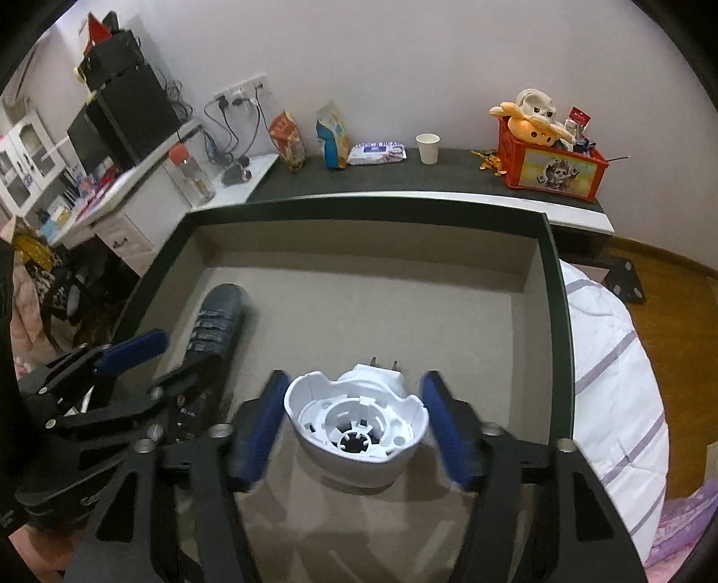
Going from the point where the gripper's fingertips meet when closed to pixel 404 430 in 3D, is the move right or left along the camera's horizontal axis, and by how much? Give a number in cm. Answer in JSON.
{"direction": "right", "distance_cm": 1.7}

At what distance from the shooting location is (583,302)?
0.15 meters

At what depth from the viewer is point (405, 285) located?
185 mm

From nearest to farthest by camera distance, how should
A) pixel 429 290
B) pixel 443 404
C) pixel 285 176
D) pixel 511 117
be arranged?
pixel 443 404, pixel 429 290, pixel 511 117, pixel 285 176

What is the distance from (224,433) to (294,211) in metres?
0.15

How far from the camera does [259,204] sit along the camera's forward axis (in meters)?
0.19

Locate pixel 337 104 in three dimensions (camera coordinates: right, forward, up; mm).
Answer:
(-56, 767, 701)

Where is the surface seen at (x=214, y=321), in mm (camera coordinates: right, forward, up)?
(-100, 181, -10)

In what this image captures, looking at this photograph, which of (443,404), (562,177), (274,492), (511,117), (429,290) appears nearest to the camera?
(443,404)

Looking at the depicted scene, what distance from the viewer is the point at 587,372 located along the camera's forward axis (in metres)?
0.12

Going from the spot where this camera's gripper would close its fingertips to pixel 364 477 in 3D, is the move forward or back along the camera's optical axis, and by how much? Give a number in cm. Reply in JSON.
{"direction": "back", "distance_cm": 3.1}

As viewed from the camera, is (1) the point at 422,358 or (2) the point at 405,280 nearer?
(1) the point at 422,358

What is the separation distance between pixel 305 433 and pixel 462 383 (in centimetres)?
9.4

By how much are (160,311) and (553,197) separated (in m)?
0.93

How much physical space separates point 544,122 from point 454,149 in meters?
0.41

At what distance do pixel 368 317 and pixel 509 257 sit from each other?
3.96 inches

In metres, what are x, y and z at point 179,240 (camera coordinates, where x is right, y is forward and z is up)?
(-0.155, 0.205, 0.060)

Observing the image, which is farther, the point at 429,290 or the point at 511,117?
the point at 511,117

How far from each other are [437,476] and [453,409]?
0.07 m

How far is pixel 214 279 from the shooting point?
23.1 cm

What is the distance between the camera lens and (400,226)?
168mm

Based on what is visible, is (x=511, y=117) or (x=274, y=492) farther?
(x=511, y=117)

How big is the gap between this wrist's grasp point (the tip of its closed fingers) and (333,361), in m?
0.04

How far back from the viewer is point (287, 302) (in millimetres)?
199

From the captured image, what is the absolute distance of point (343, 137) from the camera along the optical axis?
0.82m

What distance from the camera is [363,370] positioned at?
124 millimetres

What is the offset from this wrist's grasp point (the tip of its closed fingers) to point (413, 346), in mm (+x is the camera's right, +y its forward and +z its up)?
(34, 33, 13)
